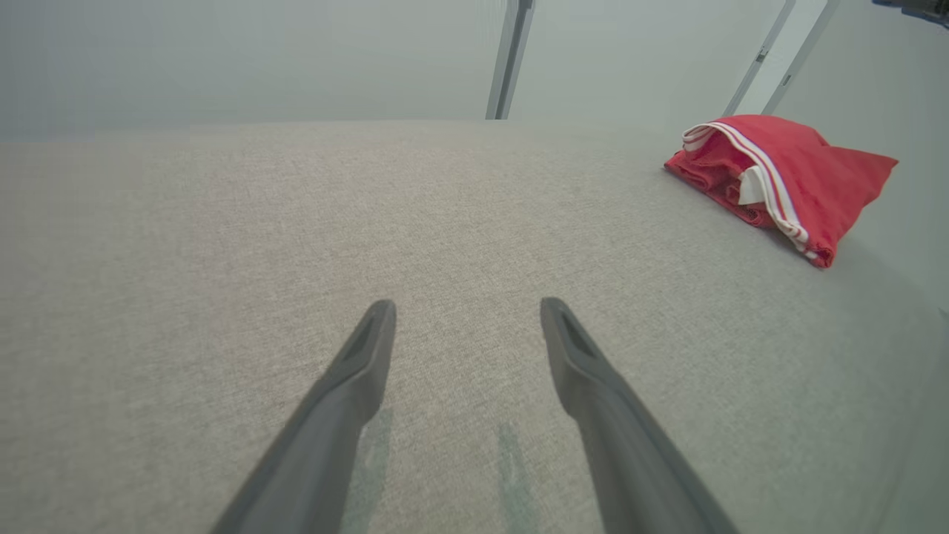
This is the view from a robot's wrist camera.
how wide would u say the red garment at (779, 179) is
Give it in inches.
6.0 inches

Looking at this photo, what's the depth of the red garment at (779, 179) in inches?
12.1 inches

